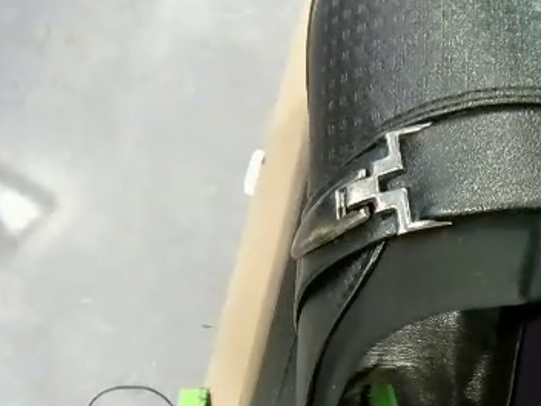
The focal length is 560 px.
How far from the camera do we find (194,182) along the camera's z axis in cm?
117.9

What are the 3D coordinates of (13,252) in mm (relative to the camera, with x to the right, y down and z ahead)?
(-591, 104, 1180)

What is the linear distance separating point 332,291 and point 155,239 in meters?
1.10

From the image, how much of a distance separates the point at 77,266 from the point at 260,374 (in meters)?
1.06

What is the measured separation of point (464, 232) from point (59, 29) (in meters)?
1.32

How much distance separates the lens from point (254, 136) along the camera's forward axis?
3.881ft

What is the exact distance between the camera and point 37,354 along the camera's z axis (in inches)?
45.67

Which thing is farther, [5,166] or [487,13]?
[5,166]

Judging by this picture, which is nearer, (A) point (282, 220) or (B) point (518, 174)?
(B) point (518, 174)

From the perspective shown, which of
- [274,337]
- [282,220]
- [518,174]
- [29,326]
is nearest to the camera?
[518,174]

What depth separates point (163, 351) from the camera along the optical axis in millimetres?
1154

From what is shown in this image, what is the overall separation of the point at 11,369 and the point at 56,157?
1.655ft

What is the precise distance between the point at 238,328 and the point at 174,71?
1031mm

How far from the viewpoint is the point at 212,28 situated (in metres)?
1.21

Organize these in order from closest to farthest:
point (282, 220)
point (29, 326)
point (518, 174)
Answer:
point (518, 174)
point (282, 220)
point (29, 326)

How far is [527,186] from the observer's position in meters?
0.09

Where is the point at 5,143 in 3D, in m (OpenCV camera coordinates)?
(-0.619, -0.151, 1.202)

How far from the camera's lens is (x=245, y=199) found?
1175 millimetres

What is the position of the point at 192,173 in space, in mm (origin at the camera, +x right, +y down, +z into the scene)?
(-165, -65, 1181)

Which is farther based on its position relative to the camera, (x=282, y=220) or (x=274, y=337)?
(x=282, y=220)

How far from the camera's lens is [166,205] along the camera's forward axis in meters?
1.18

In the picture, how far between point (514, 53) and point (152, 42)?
1198 mm

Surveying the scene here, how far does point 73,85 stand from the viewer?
120.7 centimetres
